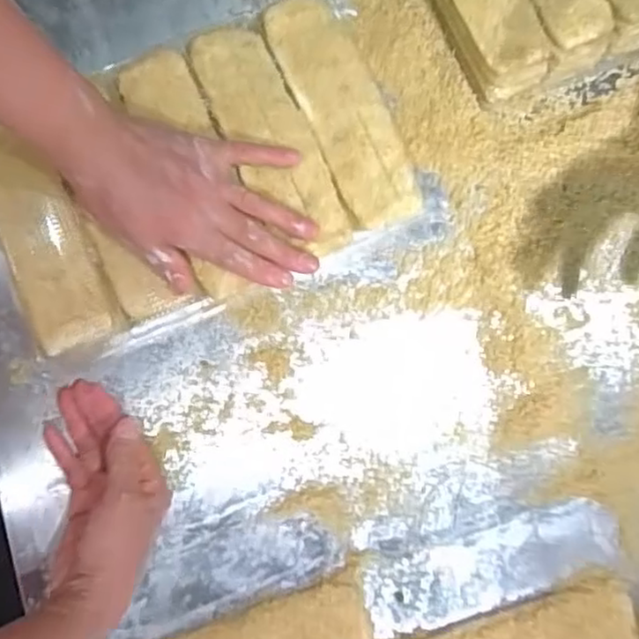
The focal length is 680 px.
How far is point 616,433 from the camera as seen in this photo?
590 mm

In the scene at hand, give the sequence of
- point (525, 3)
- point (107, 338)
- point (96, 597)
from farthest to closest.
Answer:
1. point (525, 3)
2. point (107, 338)
3. point (96, 597)

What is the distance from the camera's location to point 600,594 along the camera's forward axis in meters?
0.574

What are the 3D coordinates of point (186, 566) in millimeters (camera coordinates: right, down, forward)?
(-105, 186, 543)

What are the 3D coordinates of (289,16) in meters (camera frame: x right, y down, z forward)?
(-0.023, -0.234, 0.495)

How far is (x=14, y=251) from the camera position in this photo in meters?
0.471

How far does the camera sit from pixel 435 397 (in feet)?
1.885

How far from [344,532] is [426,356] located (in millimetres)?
151

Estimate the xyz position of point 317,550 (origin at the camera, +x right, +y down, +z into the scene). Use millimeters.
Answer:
(-5, 173, 555)

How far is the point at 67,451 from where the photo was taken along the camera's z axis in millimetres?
518

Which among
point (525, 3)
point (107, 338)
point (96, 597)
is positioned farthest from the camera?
point (525, 3)

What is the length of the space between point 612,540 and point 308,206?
13.87 inches

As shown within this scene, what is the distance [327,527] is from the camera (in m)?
0.556

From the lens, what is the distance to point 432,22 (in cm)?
57.3

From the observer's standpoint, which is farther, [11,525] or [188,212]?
[11,525]

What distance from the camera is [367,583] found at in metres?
0.559

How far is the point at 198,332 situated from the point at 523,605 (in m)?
0.317

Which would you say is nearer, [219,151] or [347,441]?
[219,151]

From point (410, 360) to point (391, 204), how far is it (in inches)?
5.45

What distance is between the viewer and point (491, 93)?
564mm

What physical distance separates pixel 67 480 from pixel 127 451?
0.078m

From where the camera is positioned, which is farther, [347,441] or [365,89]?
[347,441]

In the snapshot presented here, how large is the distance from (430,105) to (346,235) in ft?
0.551
